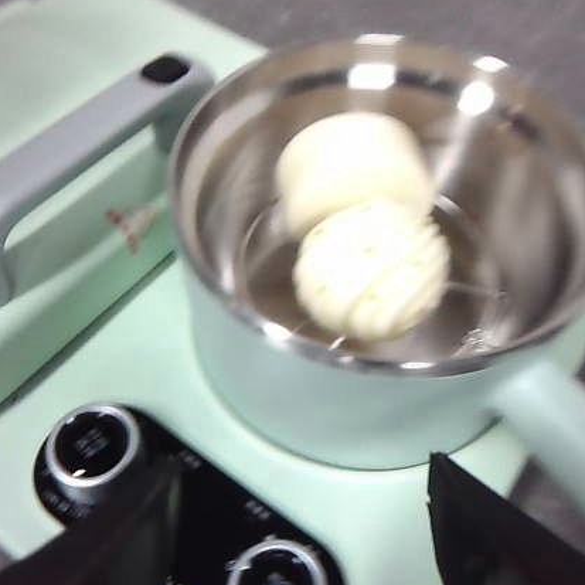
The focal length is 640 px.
### Say how far the tool tip is from the pleated bun located at (373, 267). No need to be exact.
11 cm.

### how far forward along the approach axis is the smooth bun located at (349, 162) relative to the finger tips
No need to be exact.
15 cm.

### right shift needed to reach the smooth bun located at (349, 162)? (Y/N)
Y.

### In this wrist-cam shot, should you move up or down to point straight at the smooth bun located at (349, 162)?
Up.

